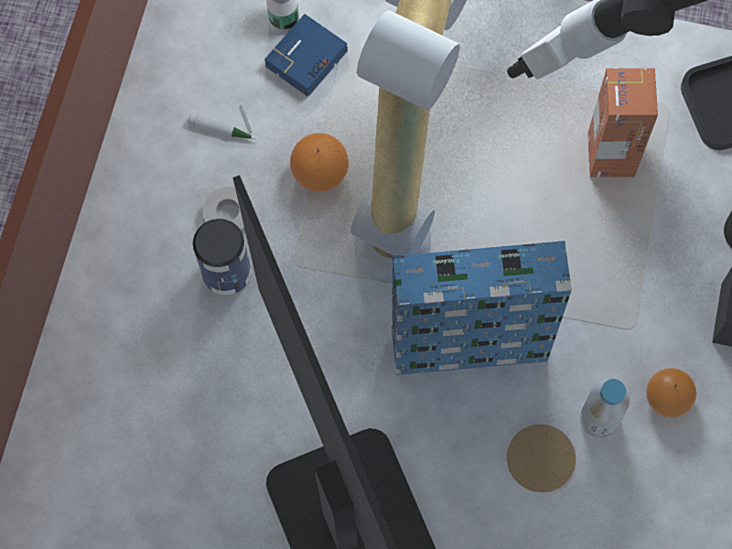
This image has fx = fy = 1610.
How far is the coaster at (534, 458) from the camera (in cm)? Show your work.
True size ≈ 8.7 cm
Opposite edges: (507, 458), (575, 458)
Size in the image = 575 − 507 = 68 px
Distance = focal length × true size ÷ size in the image = 1610 × 8.7 ÷ 68 = 206.0 cm
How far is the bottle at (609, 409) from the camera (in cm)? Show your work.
True size ≈ 4.8 cm
Opposite edges: (587, 399), (622, 416)
Size in the image = √((622 − 587)² + (416 − 399)²) = 39 px
Distance = focal length × true size ÷ size in the image = 1610 × 4.8 ÷ 39 = 198.2 cm
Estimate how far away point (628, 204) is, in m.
2.201
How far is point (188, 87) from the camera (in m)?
2.267
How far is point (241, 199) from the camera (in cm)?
167.9
